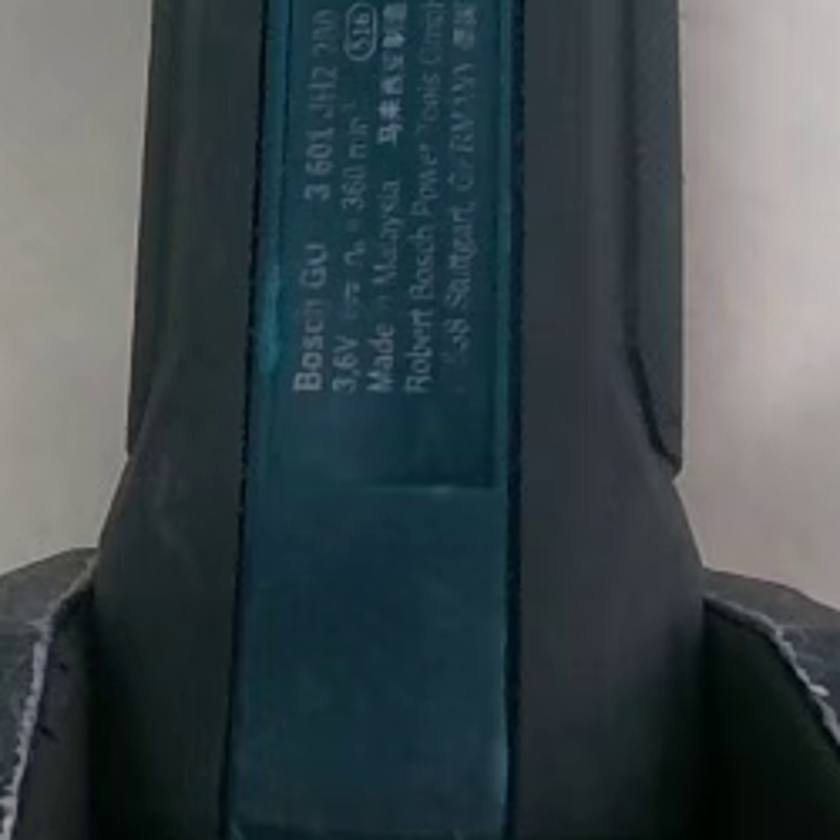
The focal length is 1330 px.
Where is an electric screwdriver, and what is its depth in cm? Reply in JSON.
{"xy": [401, 586], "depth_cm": 7.2}
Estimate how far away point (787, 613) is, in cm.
7.9
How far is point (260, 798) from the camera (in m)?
0.071
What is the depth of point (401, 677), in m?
0.071
